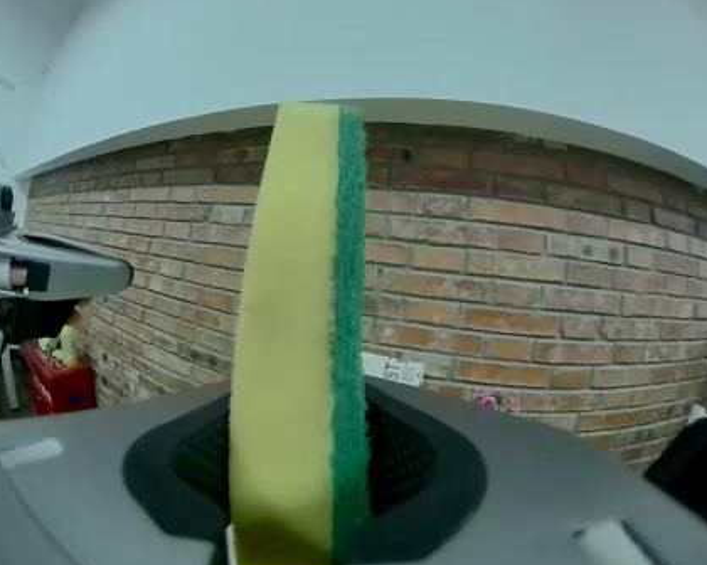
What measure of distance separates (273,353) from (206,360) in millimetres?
705

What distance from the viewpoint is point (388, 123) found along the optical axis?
1.788 feet

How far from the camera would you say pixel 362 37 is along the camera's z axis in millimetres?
405

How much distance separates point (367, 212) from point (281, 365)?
521 mm

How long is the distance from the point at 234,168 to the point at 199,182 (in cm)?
12.9

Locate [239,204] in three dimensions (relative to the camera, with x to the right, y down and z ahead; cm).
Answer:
(-29.8, -20.6, 60.8)

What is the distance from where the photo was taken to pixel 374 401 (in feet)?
0.29

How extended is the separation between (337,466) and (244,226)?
63.3 cm

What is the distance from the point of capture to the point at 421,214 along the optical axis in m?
0.55

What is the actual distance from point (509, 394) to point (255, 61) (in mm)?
972

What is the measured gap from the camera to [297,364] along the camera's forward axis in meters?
0.08

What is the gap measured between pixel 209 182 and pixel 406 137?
549mm

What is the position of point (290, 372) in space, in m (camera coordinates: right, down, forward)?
(-0.020, 0.030, 0.080)

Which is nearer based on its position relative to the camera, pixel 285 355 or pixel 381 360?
pixel 285 355

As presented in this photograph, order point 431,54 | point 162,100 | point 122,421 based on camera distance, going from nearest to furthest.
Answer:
point 122,421
point 431,54
point 162,100

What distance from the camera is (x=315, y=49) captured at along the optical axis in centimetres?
42.0

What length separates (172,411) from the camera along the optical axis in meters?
0.07

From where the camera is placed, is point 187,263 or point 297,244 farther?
point 187,263

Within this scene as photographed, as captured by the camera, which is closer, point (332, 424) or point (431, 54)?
point (332, 424)

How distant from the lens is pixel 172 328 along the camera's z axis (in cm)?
65.4

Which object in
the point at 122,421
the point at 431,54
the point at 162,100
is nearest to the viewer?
the point at 122,421

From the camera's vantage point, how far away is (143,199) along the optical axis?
26.06 inches

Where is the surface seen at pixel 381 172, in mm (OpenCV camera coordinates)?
(69, -251, 555)
